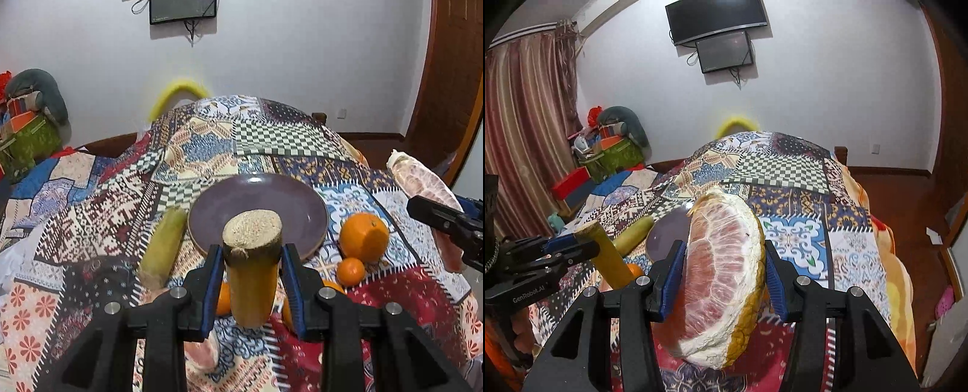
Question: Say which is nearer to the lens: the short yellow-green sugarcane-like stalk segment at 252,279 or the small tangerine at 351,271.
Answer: the short yellow-green sugarcane-like stalk segment

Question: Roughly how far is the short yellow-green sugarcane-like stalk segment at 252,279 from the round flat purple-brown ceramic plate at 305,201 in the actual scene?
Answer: about 23.3 centimetres

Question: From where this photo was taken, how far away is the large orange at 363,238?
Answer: about 22.7 centimetres

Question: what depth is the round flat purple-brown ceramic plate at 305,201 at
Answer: about 32.4 centimetres

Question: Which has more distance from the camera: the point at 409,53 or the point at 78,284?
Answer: the point at 409,53

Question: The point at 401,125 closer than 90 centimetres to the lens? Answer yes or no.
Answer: no

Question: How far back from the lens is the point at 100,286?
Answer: about 20.9 centimetres

